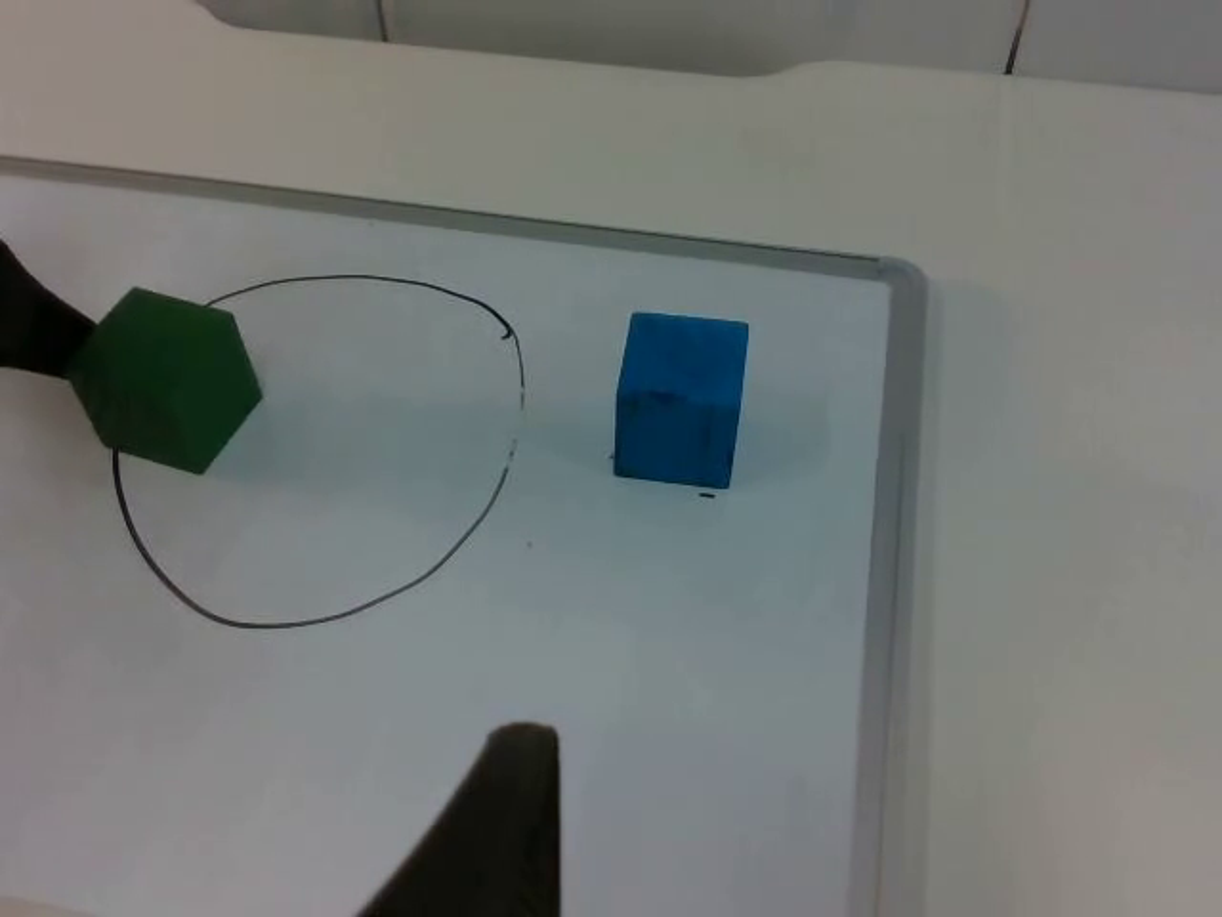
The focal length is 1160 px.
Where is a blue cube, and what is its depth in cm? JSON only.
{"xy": [680, 400], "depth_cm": 44.7}
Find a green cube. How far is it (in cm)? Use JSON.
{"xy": [168, 379], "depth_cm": 45.8}
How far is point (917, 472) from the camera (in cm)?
49.1
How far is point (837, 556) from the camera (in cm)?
45.9
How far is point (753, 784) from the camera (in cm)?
39.7
